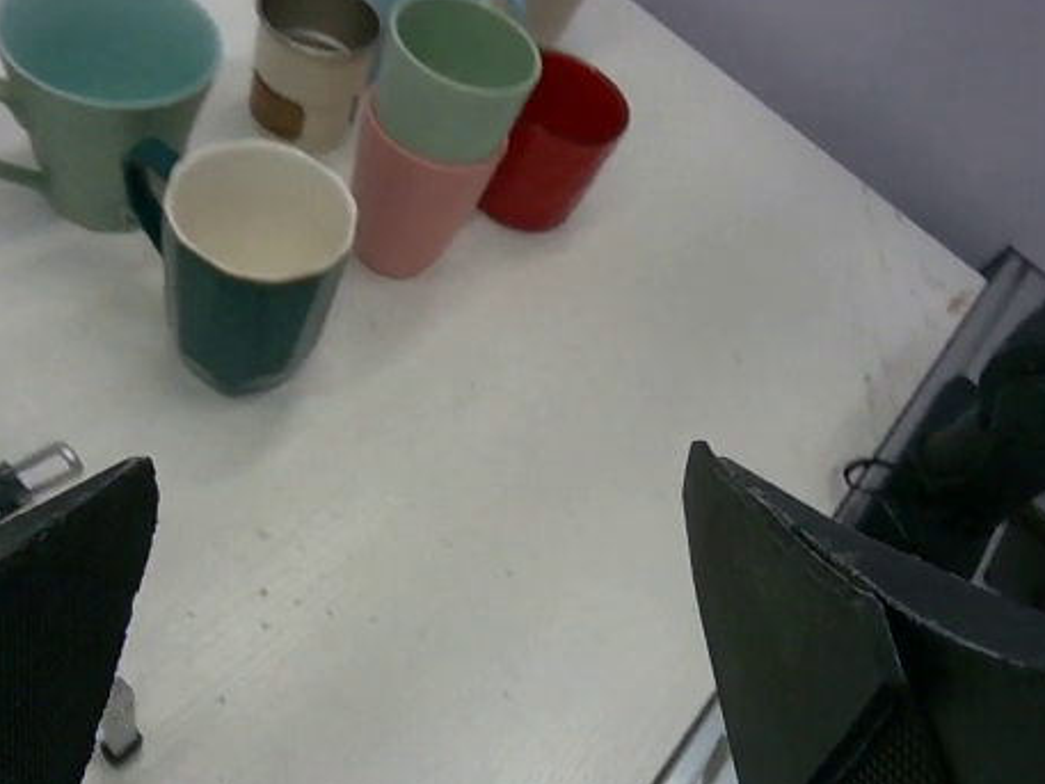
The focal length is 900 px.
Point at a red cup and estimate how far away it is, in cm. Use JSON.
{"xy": [561, 152], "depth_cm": 52.9}
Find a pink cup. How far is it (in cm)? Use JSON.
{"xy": [415, 200], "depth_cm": 47.4}
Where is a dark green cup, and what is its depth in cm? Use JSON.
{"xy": [252, 220], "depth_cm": 42.5}
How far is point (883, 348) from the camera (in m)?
0.640
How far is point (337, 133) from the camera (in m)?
0.571
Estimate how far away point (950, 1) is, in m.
0.691
